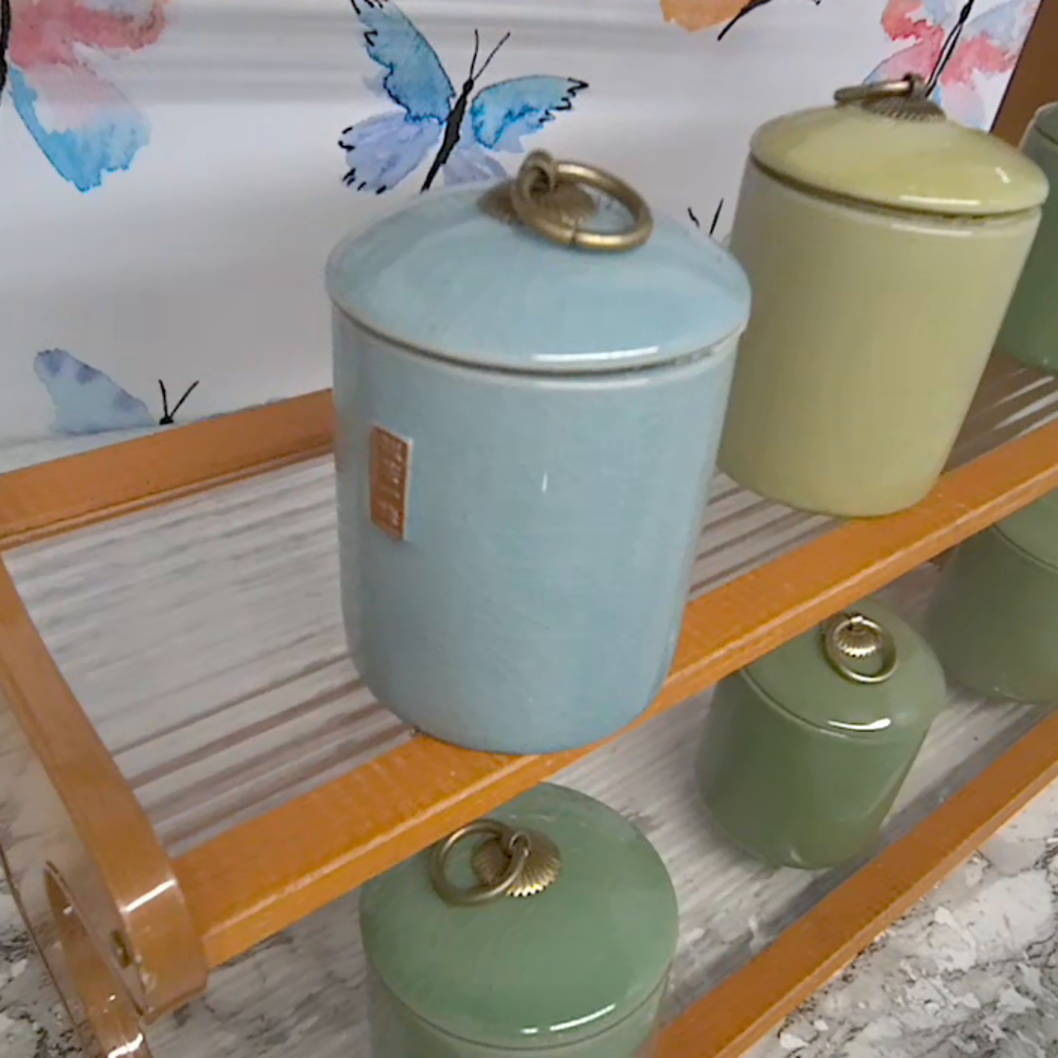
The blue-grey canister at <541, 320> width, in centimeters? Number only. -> 7.0
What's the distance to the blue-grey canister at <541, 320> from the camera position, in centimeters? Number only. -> 16.2
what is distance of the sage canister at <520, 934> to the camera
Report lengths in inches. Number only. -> 9.3
